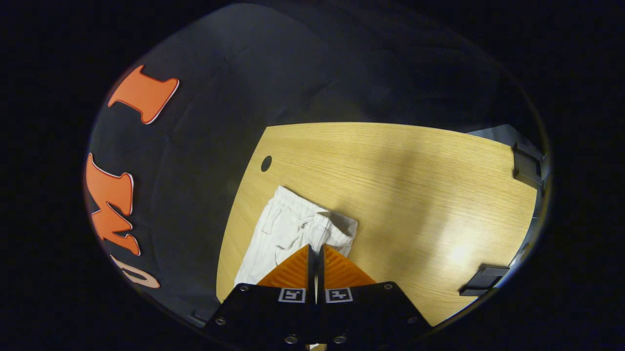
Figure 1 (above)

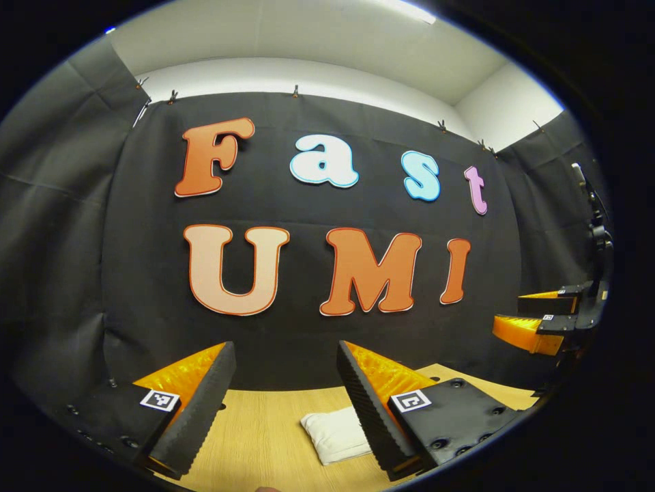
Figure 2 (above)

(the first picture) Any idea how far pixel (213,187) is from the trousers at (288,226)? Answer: 35.8 centimetres
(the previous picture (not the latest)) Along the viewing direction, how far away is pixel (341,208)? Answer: 23.5 centimetres
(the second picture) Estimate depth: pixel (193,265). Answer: 36.4 centimetres
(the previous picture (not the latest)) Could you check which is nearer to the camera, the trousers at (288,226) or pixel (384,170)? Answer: pixel (384,170)
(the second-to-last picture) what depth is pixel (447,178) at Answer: 14.3 centimetres
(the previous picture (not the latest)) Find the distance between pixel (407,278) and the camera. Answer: 13.2 centimetres
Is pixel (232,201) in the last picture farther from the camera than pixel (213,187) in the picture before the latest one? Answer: no
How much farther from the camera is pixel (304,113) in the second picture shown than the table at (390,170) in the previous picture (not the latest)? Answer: 25.6 centimetres
